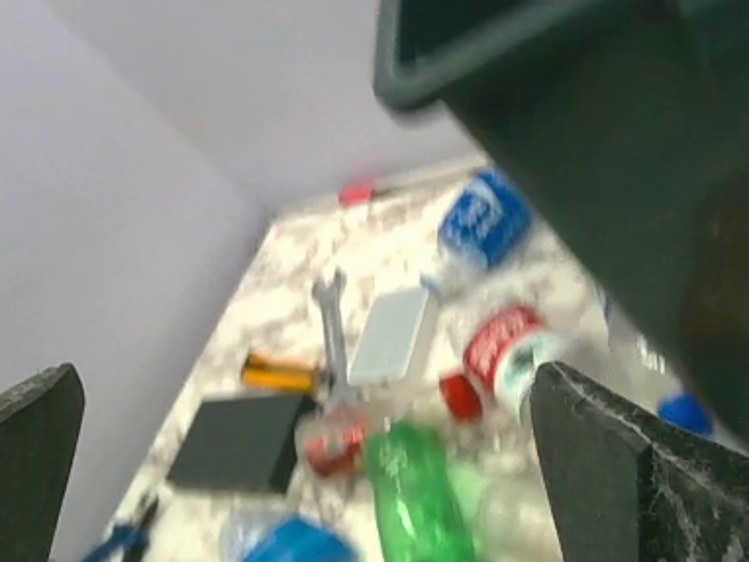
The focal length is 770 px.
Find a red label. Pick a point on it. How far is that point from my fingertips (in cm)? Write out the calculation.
Where the fingertips would meet: at (303, 382), depth ≈ 14.9 cm
Red label: at (508, 324), depth ≈ 57.4 cm
Forward = object depth − fingertip depth = 57.4 − 14.9 = 42.5 cm
Right of the fingertips ≈ 13.6 cm
Down from the fingertips ≈ 1.2 cm
Straight-line distance = √(forward² + right² + down²) = √(42.5² + 13.6² + 1.2²) = 44.6 cm
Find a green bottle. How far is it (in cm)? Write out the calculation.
Location: (426, 535)
Opposite edges: (383, 550), (465, 523)
Size in pixels = √((465 − 383)² + (550 − 523)²) = 86 px
Actual size ≈ 5.8 cm
Depth = focal length × actual size ÷ size in pixels = 770 × 5.8 ÷ 86 = 51.9 cm
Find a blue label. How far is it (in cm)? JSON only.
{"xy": [302, 555], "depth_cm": 58.4}
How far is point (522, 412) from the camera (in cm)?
53.0
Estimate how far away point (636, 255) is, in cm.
31.2
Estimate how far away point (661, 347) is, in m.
0.36
